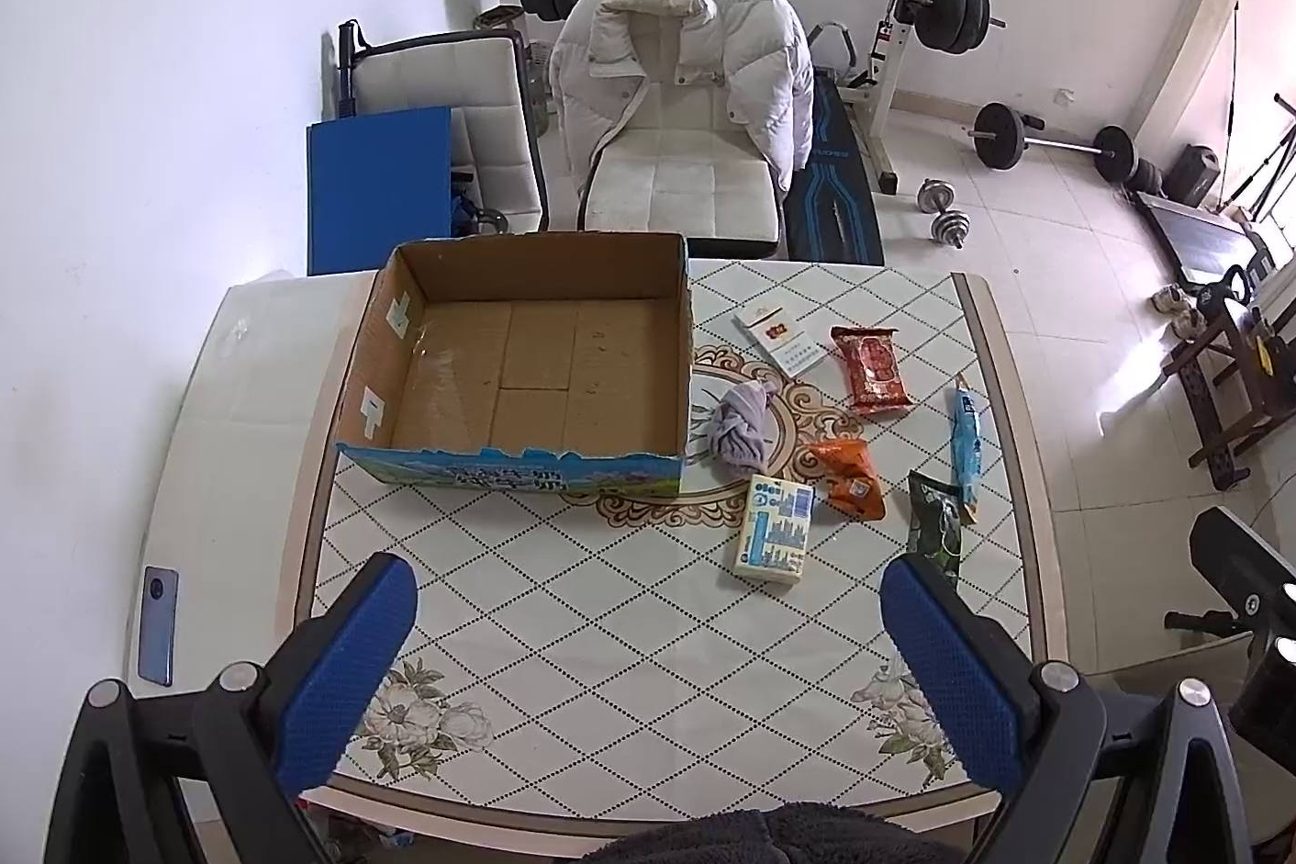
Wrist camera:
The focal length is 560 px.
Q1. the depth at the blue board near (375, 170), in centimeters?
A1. 90.6

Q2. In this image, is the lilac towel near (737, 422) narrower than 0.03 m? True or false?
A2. false

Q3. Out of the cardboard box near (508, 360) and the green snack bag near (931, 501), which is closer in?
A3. green snack bag

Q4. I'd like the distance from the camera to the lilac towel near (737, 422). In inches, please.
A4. 20.9

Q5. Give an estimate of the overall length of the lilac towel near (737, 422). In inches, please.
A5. 3.3

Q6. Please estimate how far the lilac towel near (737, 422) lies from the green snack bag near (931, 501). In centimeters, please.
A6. 21.1

